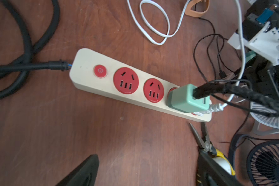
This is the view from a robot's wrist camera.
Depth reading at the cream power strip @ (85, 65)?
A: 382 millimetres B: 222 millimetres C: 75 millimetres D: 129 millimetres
D: 129 millimetres
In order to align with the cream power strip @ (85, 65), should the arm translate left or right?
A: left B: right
A: left
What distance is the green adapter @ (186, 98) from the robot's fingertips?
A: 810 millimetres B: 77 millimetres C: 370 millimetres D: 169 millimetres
B: 77 millimetres
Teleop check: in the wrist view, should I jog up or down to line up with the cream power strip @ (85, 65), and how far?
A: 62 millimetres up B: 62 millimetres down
A: 62 millimetres up
